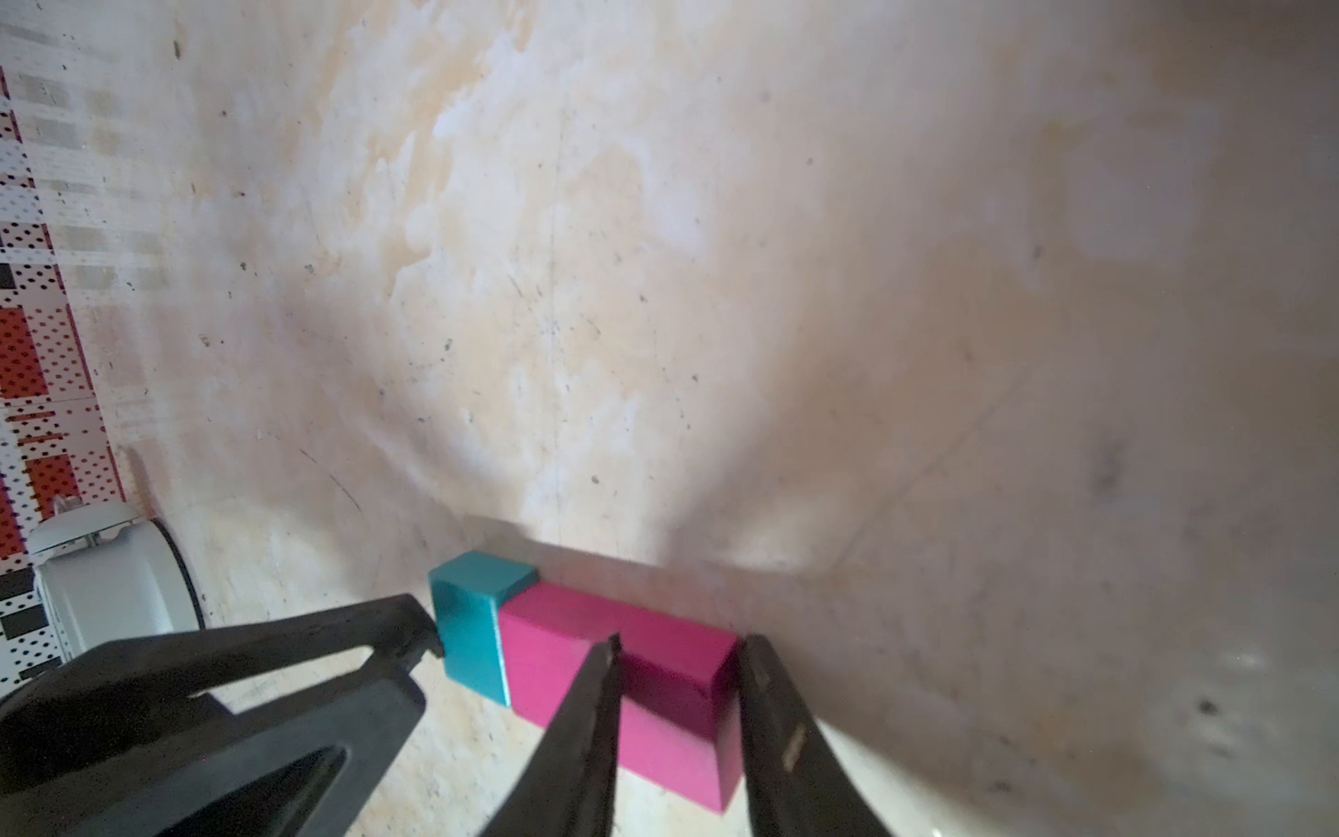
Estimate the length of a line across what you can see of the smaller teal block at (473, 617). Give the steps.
True span ≈ 3.6 cm
Opposite edges: (459, 683), (488, 554)
Apparent span = √((488 - 459)² + (683 - 554)²) = 132 px
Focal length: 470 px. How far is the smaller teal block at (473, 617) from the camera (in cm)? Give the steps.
Distance = focal length × true span / apparent span = 470 × 3.6 / 132 = 12.8 cm
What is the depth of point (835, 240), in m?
0.078
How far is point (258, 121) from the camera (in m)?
0.172
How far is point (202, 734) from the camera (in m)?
0.096
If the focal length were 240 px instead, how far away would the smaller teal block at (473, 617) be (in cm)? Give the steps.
Distance = focal length × true span / apparent span = 240 × 3.6 / 132 = 6.5 cm
